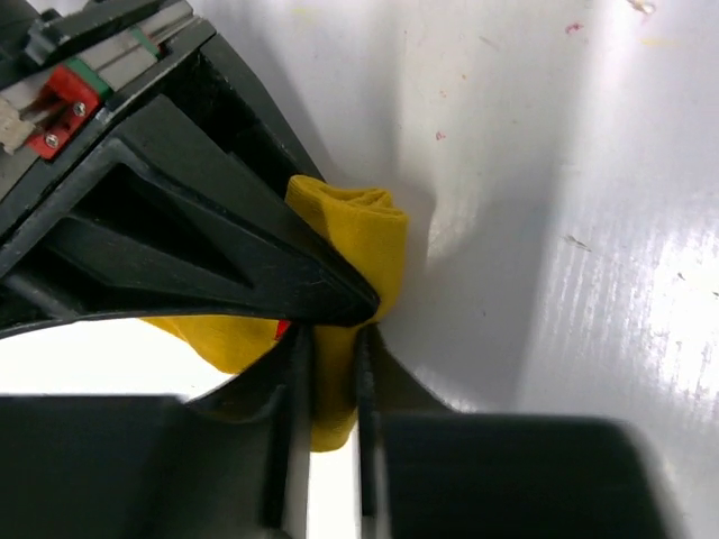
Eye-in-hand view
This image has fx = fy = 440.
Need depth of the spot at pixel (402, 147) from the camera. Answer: Its depth is about 13.8 cm.
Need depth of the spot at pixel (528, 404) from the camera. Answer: Its depth is about 13.5 cm.
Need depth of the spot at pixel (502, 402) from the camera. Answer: Its depth is about 13.8 cm.
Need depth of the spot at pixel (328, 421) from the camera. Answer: Its depth is about 12.8 cm.
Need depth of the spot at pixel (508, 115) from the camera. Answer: Its depth is about 12.3 cm.
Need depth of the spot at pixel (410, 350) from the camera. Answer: Its depth is about 14.9 cm.
